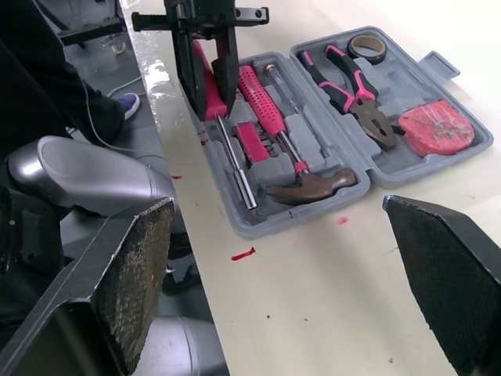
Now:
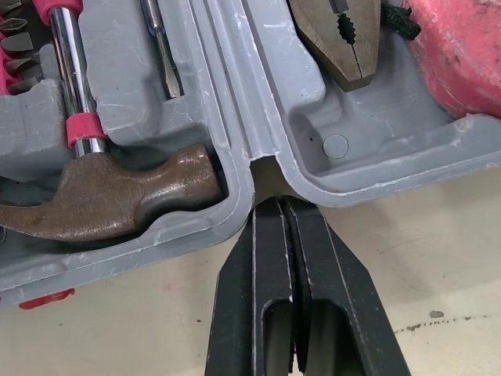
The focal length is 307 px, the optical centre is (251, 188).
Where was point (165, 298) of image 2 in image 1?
[337, 228]
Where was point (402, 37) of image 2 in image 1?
[399, 135]
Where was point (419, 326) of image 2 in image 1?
hidden
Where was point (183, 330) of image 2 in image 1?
[347, 239]
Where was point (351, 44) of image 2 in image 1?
[386, 136]
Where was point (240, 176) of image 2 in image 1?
[363, 174]
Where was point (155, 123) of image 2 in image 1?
[325, 164]
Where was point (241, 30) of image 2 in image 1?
[350, 134]
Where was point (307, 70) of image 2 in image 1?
[373, 145]
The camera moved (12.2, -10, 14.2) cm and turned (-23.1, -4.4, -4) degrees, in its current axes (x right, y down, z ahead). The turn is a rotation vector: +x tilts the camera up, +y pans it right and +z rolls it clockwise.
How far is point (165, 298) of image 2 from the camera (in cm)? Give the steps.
Same point in image 1: (337, 228)
Lens distortion: small
With the camera's turn undone = (337, 228) rotated by (23.1, 4.4, 4) degrees = (367, 109)
Disparity in x = 367 - 165 = 202 px
Pixels from centre = 367 - 251 = 116 px
Depth = (focal length × move right - pixels from centre × move ahead) / disparity = (307 × 12.2 - 116 × 14.2) / 202 = (3745.4 - 1647.2) / 202 = 2098.2 / 202 = 10.4 cm
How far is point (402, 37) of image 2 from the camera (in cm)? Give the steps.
Same point in image 1: (399, 135)
Lens distortion: small
With the camera's turn undone = (399, 135) rotated by (23.1, 4.4, 4) degrees = (467, -2)
Disparity in x = 467 - 402 = 65 px
Pixels from centre = 467 - 251 = 216 px
Depth = (focal length × move right - pixels from centre × move ahead) / disparity = (307 × 12.2 - 216 × 14.2) / 65 = (3745.4 - 3067.2) / 65 = 678.2 / 65 = 10.4 cm
